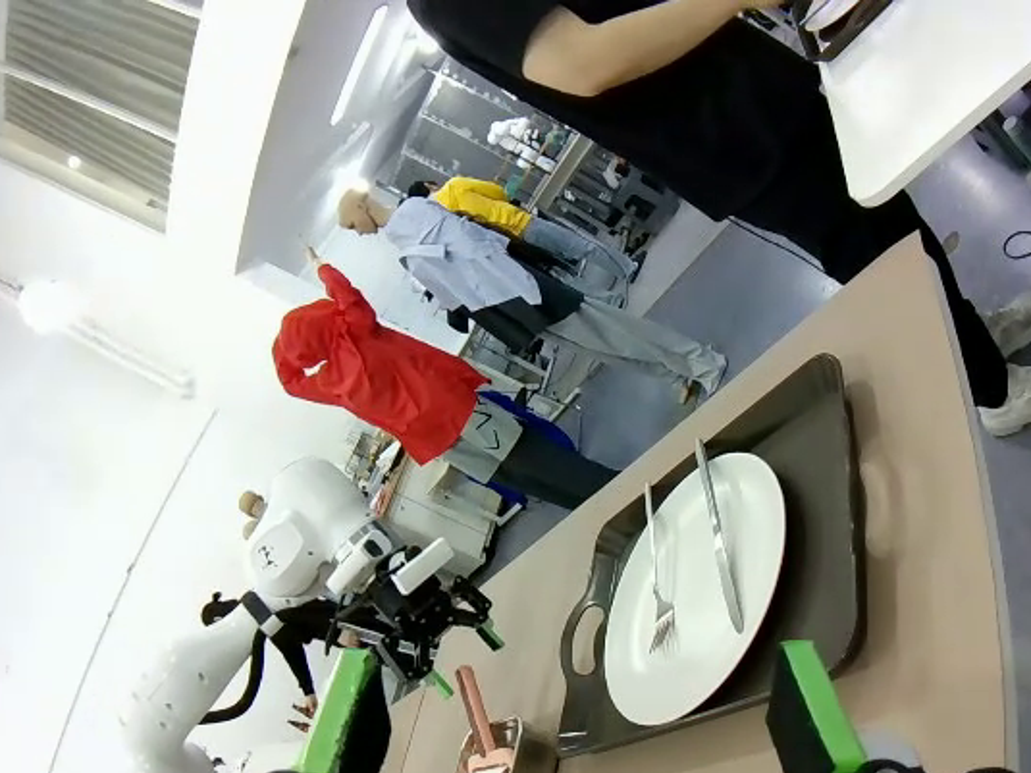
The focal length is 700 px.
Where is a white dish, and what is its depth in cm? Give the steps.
Pixel: (658, 689)
Endpoints: (630, 720), (760, 460)
Size in pixels = sqrt((760 - 630)**2 + (720 - 460)**2) = 291 px
True size ~ 25.3 cm
Distance = focal length * true size / size in pixels = 700 * 25.3 / 291 = 60.9 cm
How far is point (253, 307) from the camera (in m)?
4.301
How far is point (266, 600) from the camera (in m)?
0.799
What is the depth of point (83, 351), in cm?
430.0
